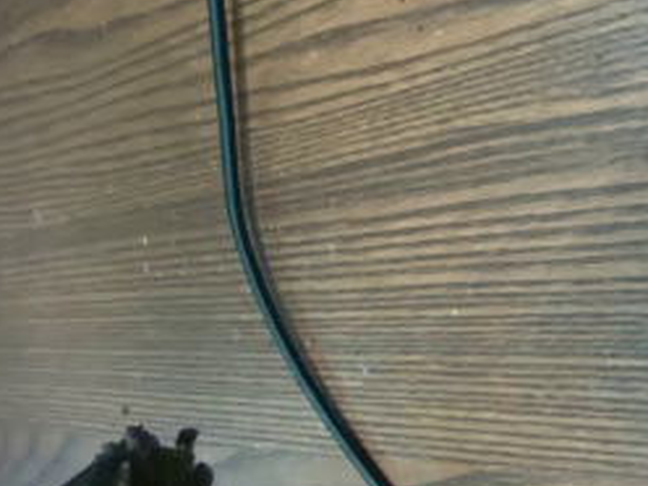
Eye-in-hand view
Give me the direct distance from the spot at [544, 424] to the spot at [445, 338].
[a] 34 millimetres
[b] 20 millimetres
a
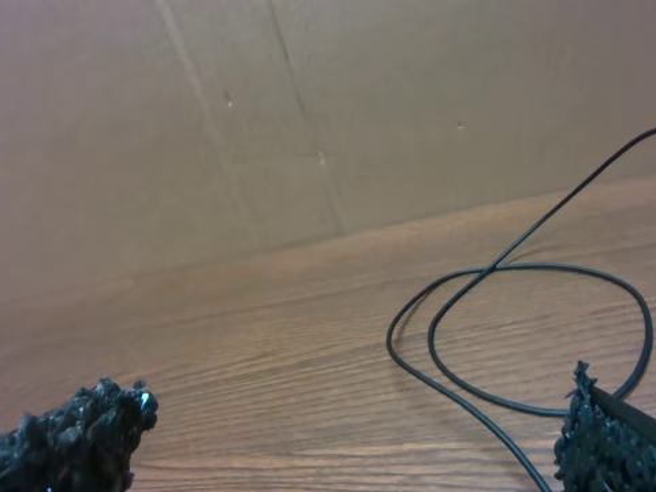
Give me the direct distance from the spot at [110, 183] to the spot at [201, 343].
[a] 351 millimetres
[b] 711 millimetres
a
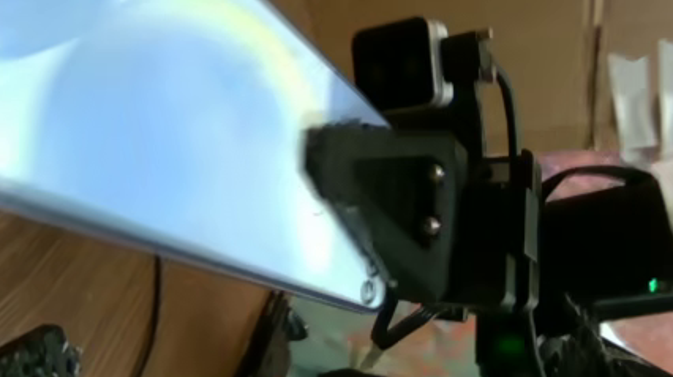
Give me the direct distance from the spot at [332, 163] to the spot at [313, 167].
7 millimetres
